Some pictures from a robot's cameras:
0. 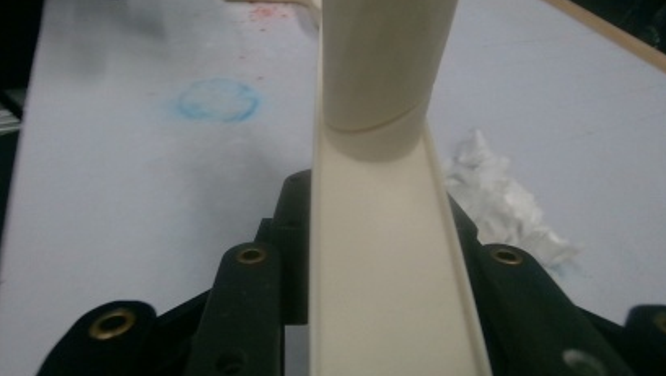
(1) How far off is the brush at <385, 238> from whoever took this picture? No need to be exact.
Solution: about 78 mm
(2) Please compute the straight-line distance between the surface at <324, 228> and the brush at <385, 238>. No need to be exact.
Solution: about 14 mm
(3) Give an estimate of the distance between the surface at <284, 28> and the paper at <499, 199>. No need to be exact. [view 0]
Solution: about 215 mm
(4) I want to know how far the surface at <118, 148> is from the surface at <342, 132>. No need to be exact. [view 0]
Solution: about 150 mm
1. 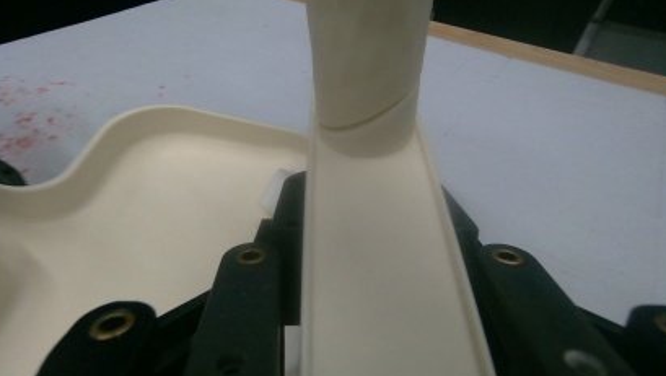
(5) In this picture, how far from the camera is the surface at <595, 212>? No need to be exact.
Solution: about 188 mm
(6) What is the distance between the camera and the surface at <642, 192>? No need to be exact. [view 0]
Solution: about 216 mm
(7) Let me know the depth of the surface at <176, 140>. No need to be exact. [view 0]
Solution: about 197 mm
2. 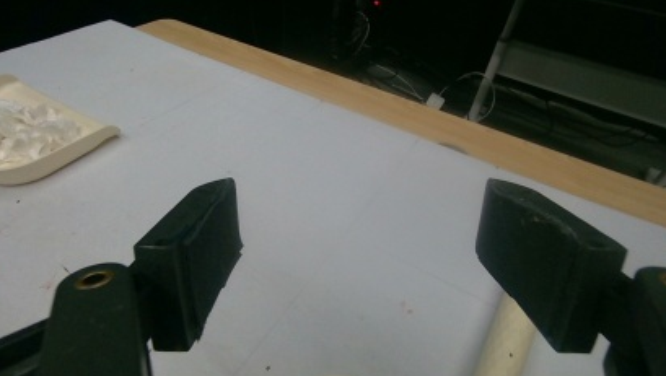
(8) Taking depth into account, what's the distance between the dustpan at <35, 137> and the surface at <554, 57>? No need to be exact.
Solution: about 1601 mm
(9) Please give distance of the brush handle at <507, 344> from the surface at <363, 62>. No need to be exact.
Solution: about 1855 mm
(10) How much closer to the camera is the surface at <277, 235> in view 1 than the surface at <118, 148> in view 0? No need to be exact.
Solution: 106 mm
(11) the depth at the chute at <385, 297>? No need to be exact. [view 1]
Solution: about 69 mm
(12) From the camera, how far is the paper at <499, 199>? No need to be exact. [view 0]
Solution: about 197 mm
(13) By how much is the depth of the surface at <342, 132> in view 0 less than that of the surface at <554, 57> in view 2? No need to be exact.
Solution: 1264 mm
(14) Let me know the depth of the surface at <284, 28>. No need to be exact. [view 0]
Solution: about 293 mm
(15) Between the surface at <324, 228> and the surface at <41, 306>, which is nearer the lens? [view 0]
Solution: the surface at <324, 228>
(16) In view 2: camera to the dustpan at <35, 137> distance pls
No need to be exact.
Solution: about 297 mm
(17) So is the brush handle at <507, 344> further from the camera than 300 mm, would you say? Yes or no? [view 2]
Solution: no
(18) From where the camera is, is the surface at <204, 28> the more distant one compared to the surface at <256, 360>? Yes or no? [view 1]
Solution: yes
